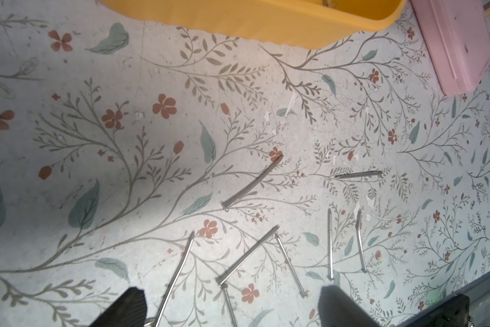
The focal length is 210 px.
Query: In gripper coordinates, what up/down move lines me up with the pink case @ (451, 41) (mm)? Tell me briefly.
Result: You'd move 107 mm up.
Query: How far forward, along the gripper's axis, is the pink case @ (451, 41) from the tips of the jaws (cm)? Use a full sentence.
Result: The approach depth from the fingertips to the pink case @ (451, 41) is about 24.3 cm.
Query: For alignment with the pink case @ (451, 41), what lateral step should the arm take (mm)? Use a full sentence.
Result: The left-right offset of the pink case @ (451, 41) with respect to the end effector is 272 mm to the right.
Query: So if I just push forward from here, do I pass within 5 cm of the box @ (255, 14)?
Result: Nope.
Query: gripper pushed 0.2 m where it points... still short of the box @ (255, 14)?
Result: Nope.
